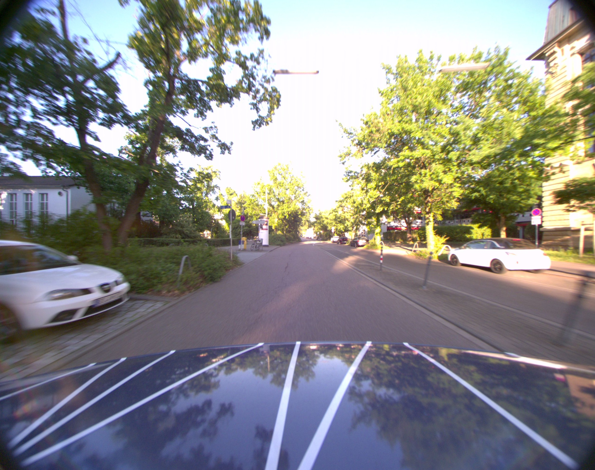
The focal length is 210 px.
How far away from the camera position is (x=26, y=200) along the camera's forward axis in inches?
919

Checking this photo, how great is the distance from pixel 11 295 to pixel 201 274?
391cm

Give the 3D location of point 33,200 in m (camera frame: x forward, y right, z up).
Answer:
(23.06, -29.31, 4.06)

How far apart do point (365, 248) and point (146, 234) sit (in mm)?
26860

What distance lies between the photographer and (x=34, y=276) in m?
3.59

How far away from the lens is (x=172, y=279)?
5812mm

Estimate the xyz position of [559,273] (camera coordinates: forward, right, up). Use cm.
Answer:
(864, 1080, -150)

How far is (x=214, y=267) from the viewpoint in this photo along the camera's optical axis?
7.03 metres

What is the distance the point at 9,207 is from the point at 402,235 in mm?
54606

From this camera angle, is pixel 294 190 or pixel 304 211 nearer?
pixel 294 190

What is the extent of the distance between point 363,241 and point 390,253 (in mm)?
9173

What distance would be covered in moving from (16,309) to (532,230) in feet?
147

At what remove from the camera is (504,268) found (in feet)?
27.3

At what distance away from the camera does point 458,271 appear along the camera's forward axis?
32.8 feet

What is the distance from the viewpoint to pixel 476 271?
9765 mm

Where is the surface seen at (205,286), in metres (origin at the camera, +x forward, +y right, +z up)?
(6.90, -3.06, -1.62)

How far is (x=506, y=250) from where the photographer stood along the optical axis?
27.8ft

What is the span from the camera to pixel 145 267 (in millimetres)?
7235

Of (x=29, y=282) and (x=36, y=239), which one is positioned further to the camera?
(x=36, y=239)

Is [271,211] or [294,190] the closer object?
[294,190]

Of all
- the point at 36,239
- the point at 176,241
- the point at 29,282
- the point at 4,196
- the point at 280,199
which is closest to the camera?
the point at 29,282

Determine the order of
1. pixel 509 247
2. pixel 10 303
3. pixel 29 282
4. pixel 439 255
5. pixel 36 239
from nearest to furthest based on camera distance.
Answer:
1. pixel 10 303
2. pixel 29 282
3. pixel 36 239
4. pixel 509 247
5. pixel 439 255

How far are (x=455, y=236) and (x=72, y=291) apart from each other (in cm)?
3185
